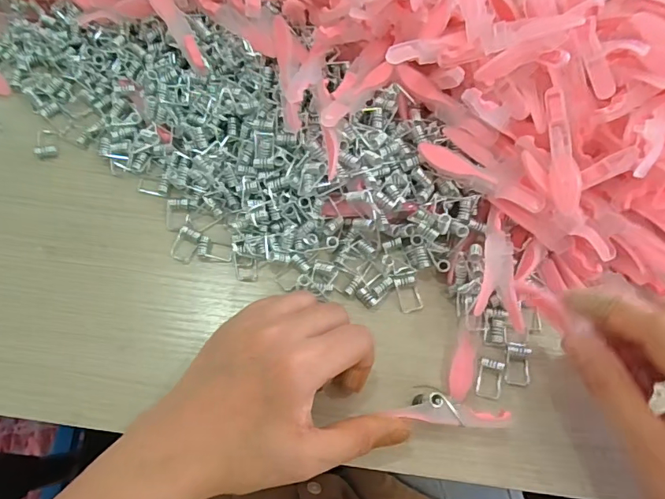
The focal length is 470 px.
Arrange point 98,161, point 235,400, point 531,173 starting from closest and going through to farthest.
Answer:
point 235,400, point 531,173, point 98,161

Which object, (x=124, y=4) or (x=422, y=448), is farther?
(x=124, y=4)

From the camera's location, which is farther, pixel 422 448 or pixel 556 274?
pixel 556 274

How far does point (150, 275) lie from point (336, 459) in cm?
15.9

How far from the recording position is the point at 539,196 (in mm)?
286

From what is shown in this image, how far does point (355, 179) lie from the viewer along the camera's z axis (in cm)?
29.9

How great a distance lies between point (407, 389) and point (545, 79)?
20.9cm

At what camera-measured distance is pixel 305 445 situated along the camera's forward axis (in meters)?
0.211

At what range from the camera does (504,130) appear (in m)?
0.300

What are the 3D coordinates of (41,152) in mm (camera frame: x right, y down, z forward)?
(-201, -67, 311)

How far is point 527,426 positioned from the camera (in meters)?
0.268

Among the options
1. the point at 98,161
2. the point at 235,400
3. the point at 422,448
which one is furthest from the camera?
the point at 98,161

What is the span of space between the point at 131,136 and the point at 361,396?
0.230 metres

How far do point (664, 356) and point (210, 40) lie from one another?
32.4cm

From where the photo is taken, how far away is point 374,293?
288 mm

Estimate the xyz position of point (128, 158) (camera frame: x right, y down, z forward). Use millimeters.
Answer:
(-141, -62, 314)

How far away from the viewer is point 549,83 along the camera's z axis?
309 millimetres

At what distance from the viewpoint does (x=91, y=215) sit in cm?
30.2

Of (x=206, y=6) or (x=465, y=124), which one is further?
(x=206, y=6)

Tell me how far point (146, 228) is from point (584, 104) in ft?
0.924

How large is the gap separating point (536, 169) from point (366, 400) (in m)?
0.166

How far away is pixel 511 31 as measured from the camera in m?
0.289

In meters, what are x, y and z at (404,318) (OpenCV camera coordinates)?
(0.043, 0.043, 0.291)
